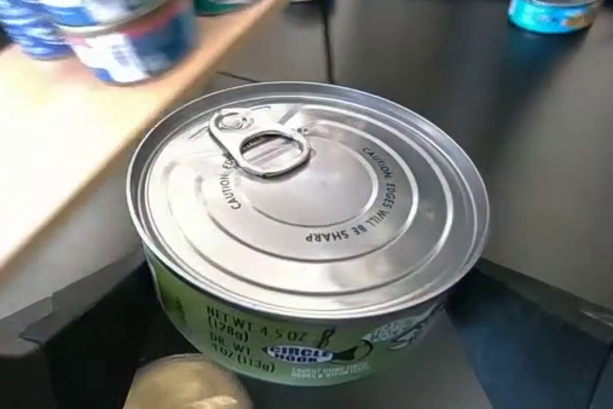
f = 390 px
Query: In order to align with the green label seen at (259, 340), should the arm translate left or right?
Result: left
